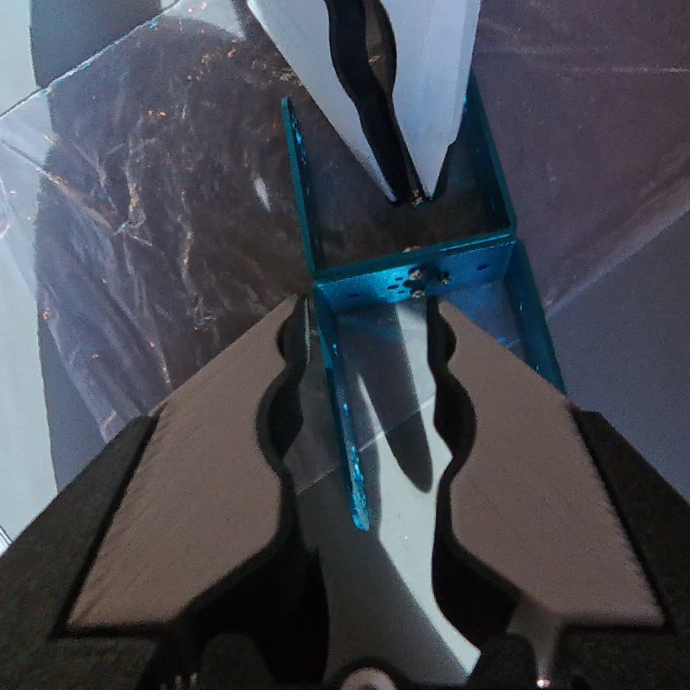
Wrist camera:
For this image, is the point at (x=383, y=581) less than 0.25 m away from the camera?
Yes.
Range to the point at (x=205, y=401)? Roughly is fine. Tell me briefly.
From the lens, the point at (x=205, y=401) is about 10 cm away.
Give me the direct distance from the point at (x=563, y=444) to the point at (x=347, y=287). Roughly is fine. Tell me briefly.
As the crow flies, the point at (x=563, y=444) to the point at (x=347, y=287) is 8 cm.
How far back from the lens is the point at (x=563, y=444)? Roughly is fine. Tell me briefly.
In this image, the depth of the point at (x=563, y=444) is roughly 9 cm.
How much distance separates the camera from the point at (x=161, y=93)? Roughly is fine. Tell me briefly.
In camera coordinates, the point at (x=161, y=93) has a depth of 20 cm.
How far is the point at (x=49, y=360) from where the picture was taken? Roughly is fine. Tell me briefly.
The z-distance from the camera to the point at (x=49, y=360) is 18 cm.
